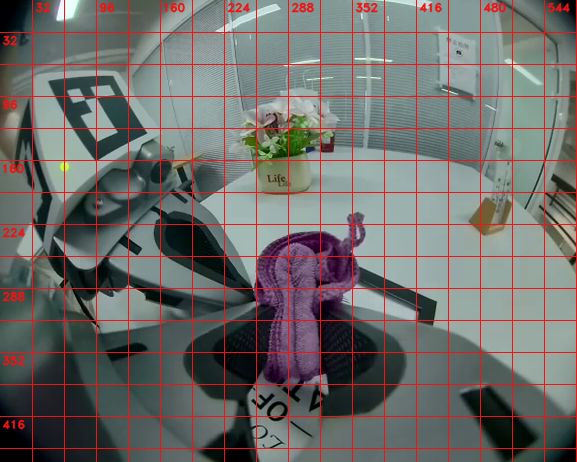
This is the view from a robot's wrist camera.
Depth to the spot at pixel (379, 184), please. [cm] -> ~32.4 cm
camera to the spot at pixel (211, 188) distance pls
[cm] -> ~201.5 cm
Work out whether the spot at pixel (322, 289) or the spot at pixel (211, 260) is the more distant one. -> the spot at pixel (211, 260)
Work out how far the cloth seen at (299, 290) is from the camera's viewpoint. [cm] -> ~9.7 cm
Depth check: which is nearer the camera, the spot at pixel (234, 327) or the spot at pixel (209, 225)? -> the spot at pixel (234, 327)
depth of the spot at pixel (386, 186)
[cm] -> ~31.5 cm
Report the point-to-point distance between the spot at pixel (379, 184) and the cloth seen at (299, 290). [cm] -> ~34.3 cm
